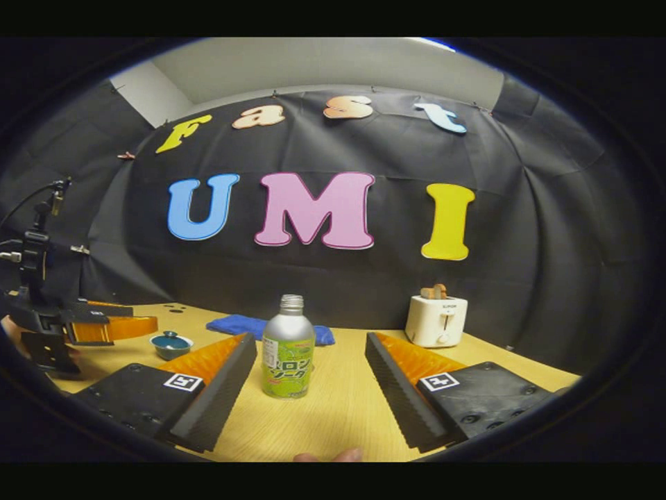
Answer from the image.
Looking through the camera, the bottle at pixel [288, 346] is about 24.5 cm away.
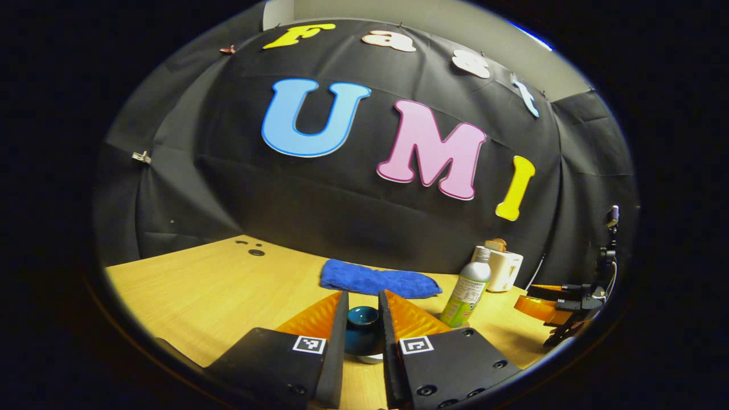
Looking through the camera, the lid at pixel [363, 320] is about 11.1 cm away.
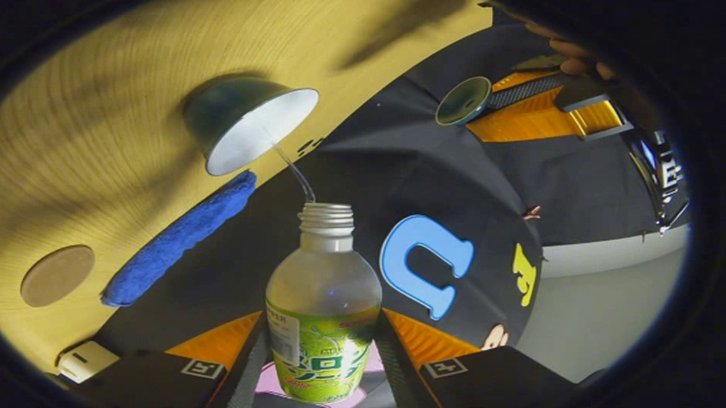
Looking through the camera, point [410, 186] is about 63.1 cm away.
